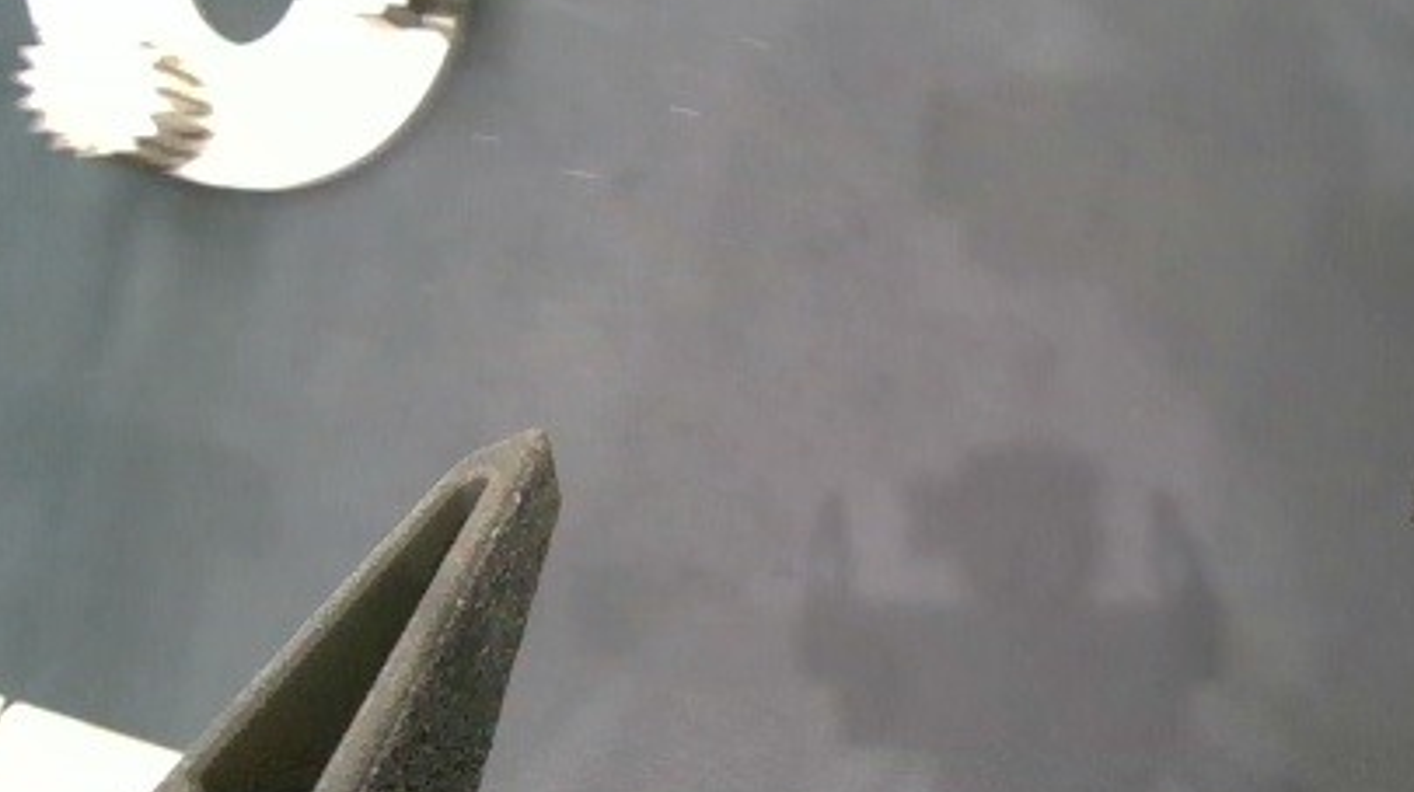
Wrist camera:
Prompt: For my lab report, what is the width of the gear @ (109, 95), in meters?
Response: Something like 0.035 m.

Prompt: Depth to the gear @ (109, 95), please. Answer in meters.
Response: That's 0.360 m.

